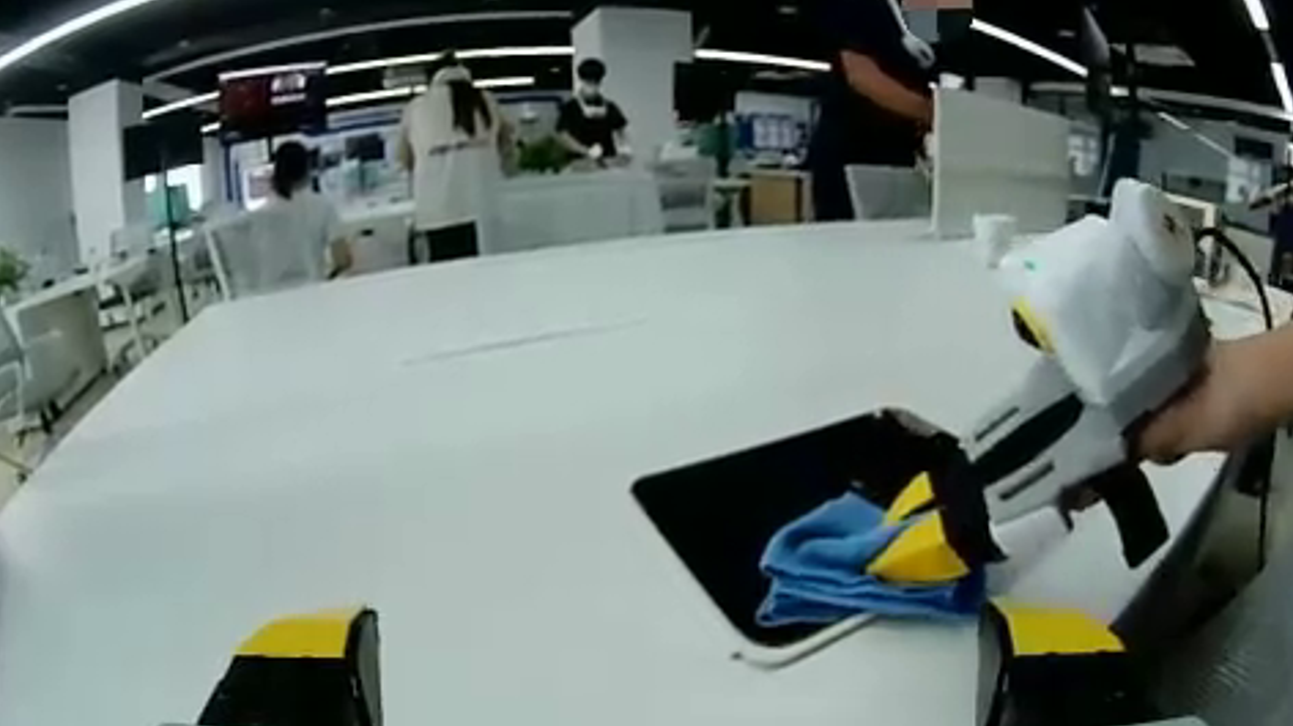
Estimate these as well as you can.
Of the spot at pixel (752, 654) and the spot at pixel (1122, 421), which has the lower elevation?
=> the spot at pixel (752, 654)
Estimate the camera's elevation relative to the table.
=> 20.2 centimetres
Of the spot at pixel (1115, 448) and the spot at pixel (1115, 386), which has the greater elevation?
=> the spot at pixel (1115, 386)
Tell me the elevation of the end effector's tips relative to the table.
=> 11.0 centimetres
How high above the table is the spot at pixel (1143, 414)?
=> 12.1 centimetres
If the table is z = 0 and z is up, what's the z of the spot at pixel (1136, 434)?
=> 11.3 centimetres
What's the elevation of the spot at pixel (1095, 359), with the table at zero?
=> 14.1 centimetres
